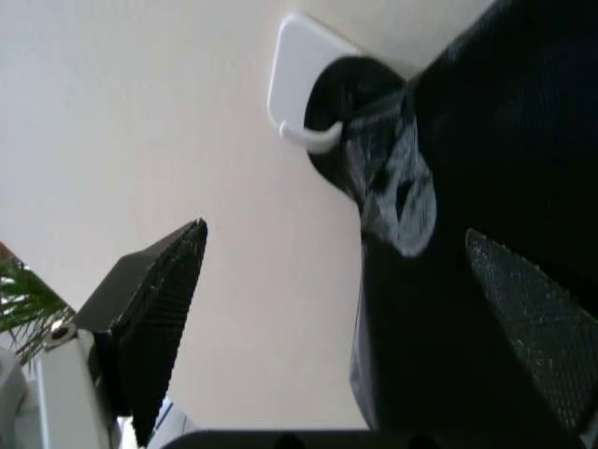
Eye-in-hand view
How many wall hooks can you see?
There is one wall hook.

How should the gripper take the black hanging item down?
Grip it gently near the top and lift it up and clear of the hook's tip before pulling it away, so it doesn't snag.

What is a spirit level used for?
A spirit level is used to check whether a surface is perfectly horizontal or vertical.

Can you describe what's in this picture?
A black item, which looks like a bag or cloth, hangs from a white hook on a pale wall, with dark gripper fingers at the edges and a bit of a green plant at the left.

Is point (68, 103) less than 0.14 m away from where the picture was taken? (Y/N)
N.

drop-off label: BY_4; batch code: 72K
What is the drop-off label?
The drop-off label is BY_4.

